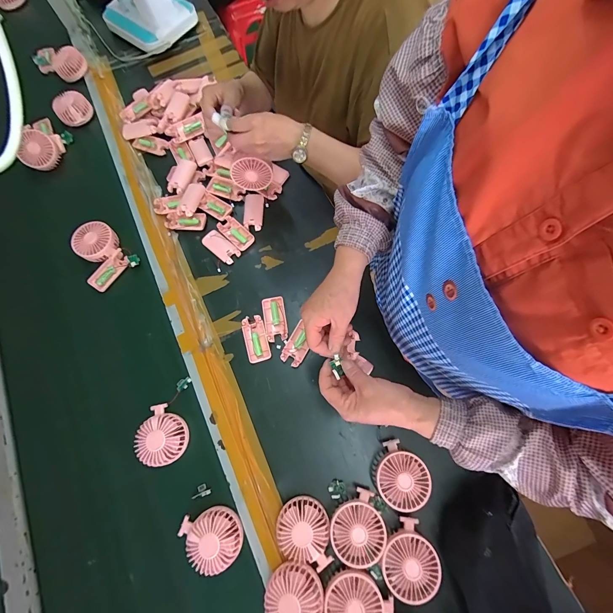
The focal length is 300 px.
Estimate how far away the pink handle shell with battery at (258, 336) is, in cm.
62.9
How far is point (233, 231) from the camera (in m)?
0.709
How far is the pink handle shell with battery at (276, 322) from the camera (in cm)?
64.1
